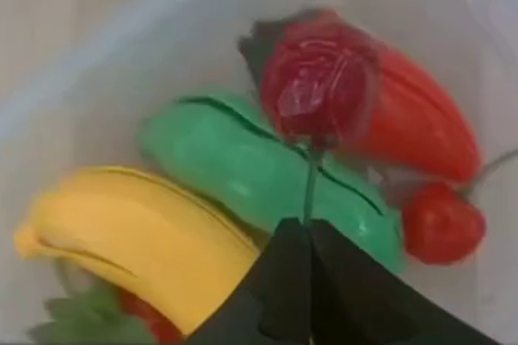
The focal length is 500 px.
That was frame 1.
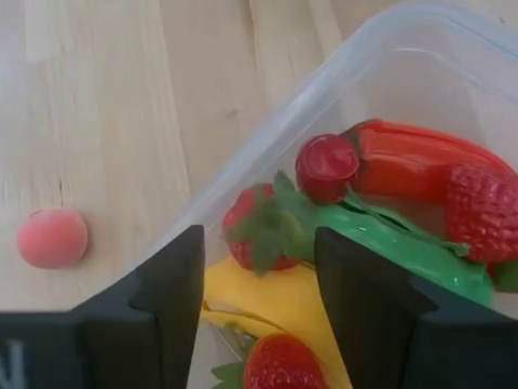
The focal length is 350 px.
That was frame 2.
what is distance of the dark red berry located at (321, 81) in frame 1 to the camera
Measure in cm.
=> The distance from the camera to the dark red berry located at (321, 81) in frame 1 comes out to 12.8 cm.
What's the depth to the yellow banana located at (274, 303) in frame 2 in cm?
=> The camera is separated from the yellow banana located at (274, 303) in frame 2 by 12.8 cm.
